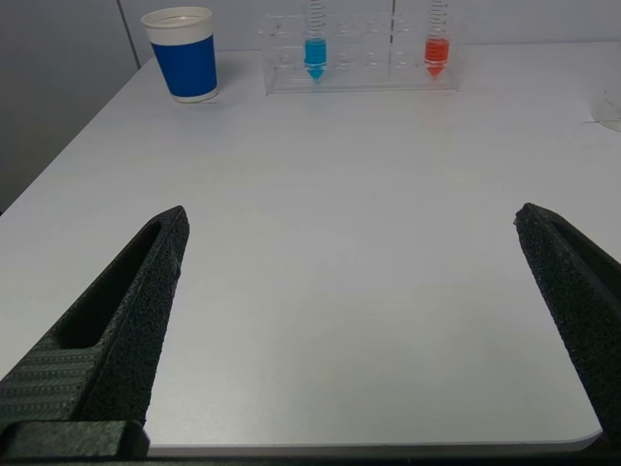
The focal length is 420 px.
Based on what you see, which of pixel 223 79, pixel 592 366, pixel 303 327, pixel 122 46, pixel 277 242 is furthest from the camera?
pixel 122 46

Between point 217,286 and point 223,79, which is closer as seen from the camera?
point 217,286

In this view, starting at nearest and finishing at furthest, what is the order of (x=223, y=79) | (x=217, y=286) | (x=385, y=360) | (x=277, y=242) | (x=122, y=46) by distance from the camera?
1. (x=385, y=360)
2. (x=217, y=286)
3. (x=277, y=242)
4. (x=223, y=79)
5. (x=122, y=46)

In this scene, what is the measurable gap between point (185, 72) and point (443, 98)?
0.304 m

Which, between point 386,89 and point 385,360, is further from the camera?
point 386,89

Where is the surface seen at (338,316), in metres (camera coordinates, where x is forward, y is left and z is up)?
(0.266, -0.018, -0.053)

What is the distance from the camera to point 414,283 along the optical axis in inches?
11.11

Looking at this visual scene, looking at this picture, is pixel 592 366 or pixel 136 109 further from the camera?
pixel 136 109

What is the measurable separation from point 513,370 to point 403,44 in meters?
0.447

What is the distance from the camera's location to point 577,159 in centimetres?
38.1

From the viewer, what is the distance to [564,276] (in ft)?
0.312

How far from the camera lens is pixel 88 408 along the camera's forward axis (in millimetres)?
68

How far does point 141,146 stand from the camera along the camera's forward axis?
0.439 metres

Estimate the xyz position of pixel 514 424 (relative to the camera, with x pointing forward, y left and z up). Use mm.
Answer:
(210, -105, -98)

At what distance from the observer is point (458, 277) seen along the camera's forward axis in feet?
0.931

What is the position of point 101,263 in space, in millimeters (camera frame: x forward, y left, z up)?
(315, 155, -22)

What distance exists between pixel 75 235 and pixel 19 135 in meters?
0.654

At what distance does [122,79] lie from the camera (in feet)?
2.363

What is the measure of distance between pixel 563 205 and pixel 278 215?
233mm

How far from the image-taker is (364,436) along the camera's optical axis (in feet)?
0.693

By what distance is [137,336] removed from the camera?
0.282 ft

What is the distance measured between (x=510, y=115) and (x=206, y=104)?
0.352m

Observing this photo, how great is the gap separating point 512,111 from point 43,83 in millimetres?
761
